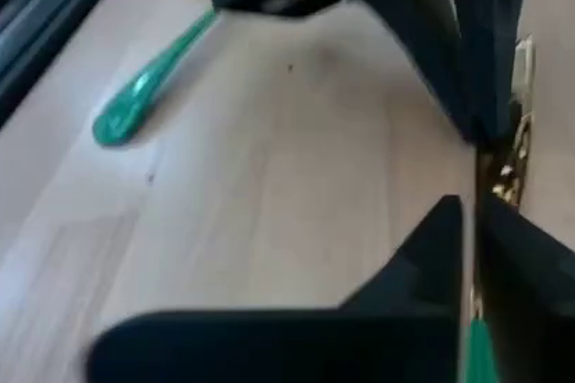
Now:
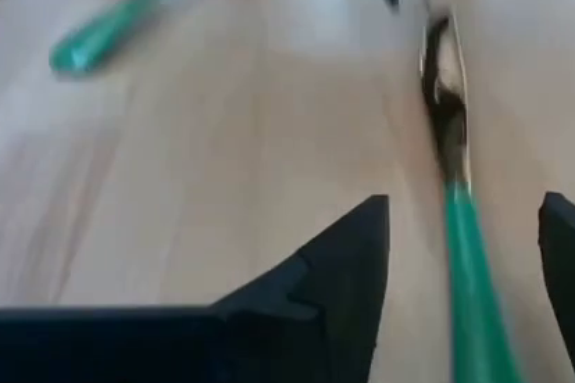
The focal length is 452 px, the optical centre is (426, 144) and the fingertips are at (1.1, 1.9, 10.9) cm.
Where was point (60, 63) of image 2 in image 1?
[99, 134]
